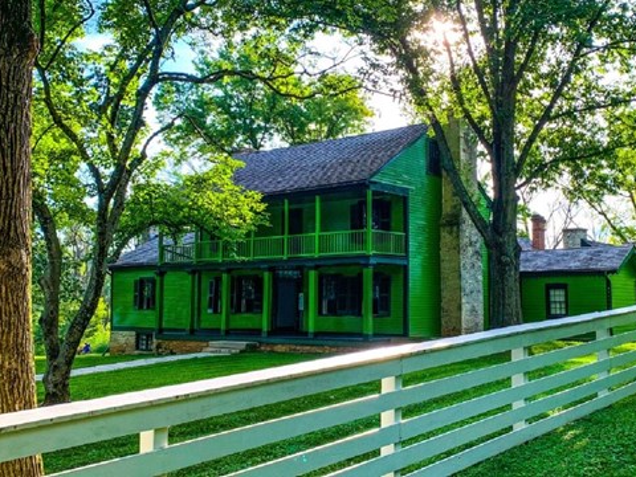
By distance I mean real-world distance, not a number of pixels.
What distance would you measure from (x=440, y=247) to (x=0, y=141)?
20933mm

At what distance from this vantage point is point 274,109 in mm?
37176

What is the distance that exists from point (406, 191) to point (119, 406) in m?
20.3

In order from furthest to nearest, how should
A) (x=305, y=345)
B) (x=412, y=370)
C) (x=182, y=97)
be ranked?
1. (x=182, y=97)
2. (x=305, y=345)
3. (x=412, y=370)

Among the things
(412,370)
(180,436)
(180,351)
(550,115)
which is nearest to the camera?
(412,370)

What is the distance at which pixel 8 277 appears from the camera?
3596mm

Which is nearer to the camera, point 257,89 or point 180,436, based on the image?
point 180,436

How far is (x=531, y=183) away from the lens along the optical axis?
1964 cm

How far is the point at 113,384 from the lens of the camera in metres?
13.7

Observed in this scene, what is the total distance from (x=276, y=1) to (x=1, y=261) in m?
11.2

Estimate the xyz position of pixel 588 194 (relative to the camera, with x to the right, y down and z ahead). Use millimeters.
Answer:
(9149, -1499, 20665)

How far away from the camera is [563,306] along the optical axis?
25.5 metres

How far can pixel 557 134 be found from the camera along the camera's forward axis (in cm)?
1830

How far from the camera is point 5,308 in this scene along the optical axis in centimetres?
356

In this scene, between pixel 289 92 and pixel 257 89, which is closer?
pixel 289 92

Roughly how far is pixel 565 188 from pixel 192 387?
19.2m

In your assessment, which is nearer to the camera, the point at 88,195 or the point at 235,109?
the point at 88,195

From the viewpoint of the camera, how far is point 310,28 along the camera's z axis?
13538 millimetres

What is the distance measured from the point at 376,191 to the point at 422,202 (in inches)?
97.3

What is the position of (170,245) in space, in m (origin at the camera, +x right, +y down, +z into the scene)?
(-6.33, 0.31, 26.16)

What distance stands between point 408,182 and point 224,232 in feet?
34.6

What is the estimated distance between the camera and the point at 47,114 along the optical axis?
11.3m

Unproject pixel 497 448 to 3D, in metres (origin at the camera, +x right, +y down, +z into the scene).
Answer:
(1.51, 1.77, 5.15)
